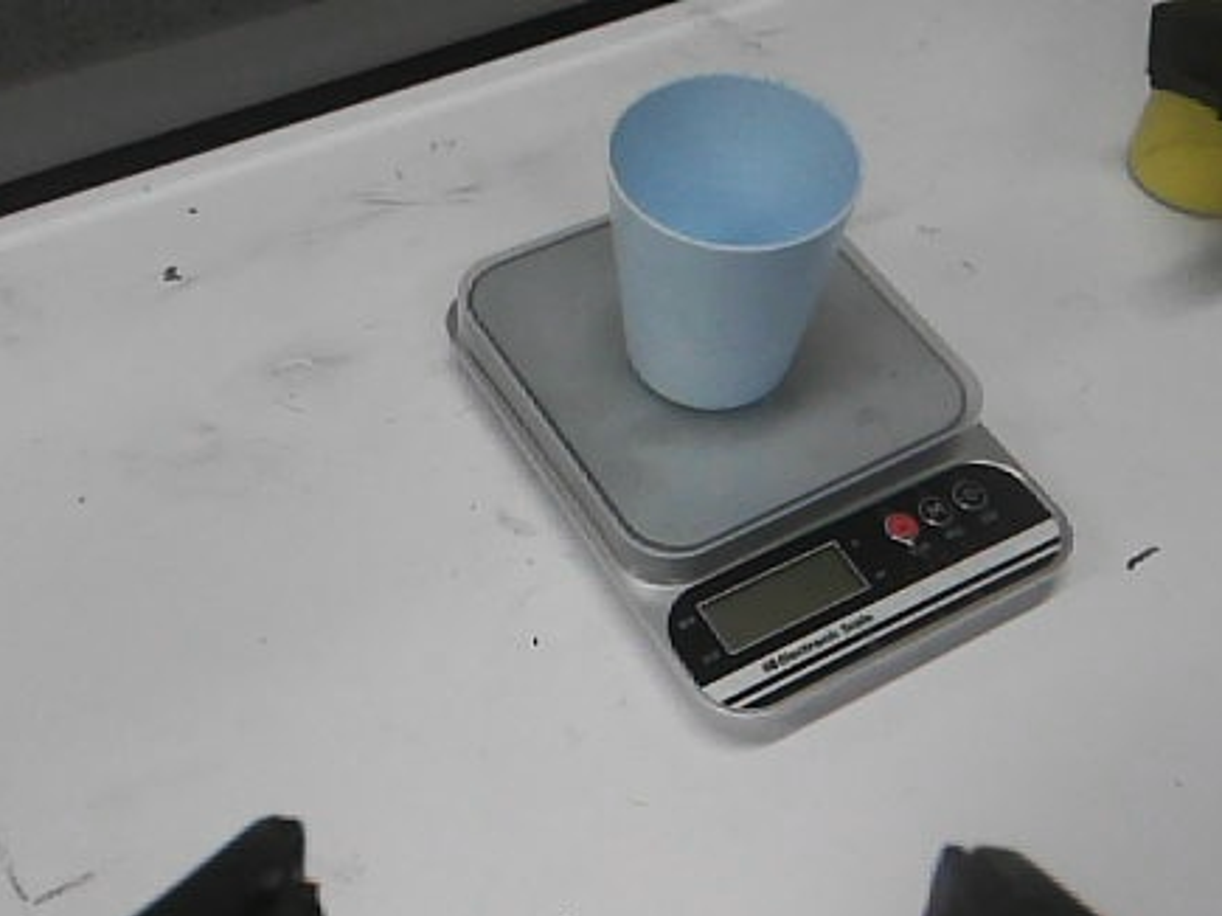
**is the cup over 10 cm wide**
no

**Please tell me the depth of the cup as seen from the camera. Measure in cm. Leave out the unit.**
43.2

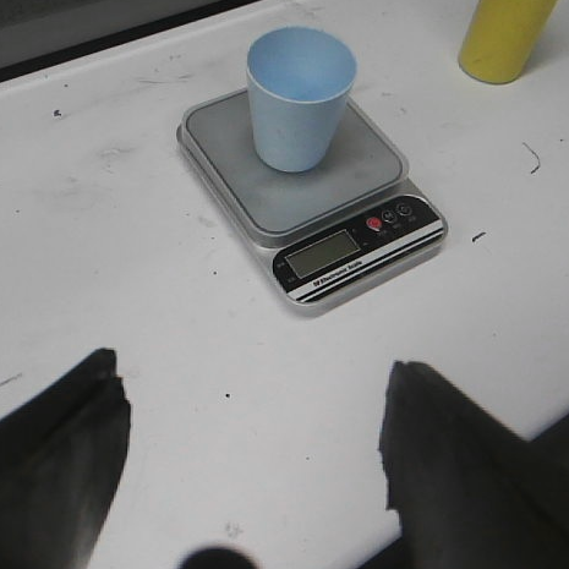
**Please tell me the depth of the cup at pixel [300, 66] as seen from the camera. Measure in cm. Leave out the unit.**
43.3

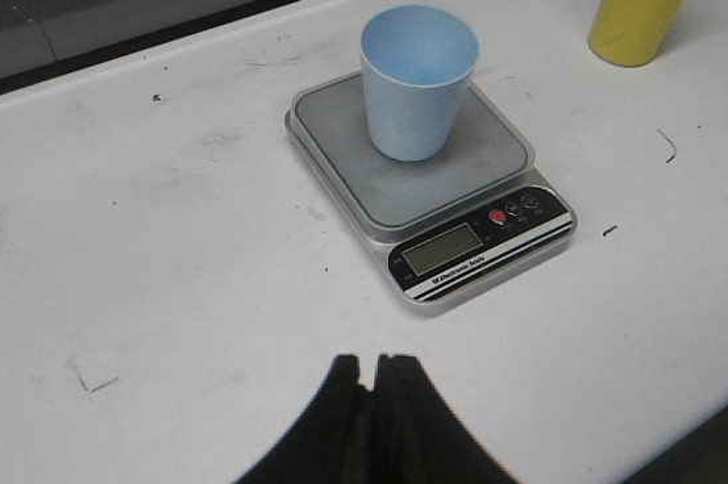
**Please tell me the depth of the scale as seen from the camera. Measure in cm. Leave out the unit.**
45.3

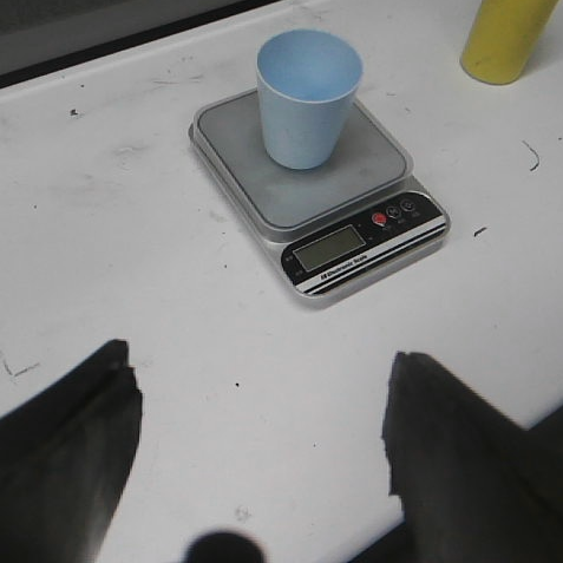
**Please tell me the depth of the scale as seen from the camera. Measure in cm. Leave out the unit.**
45.2

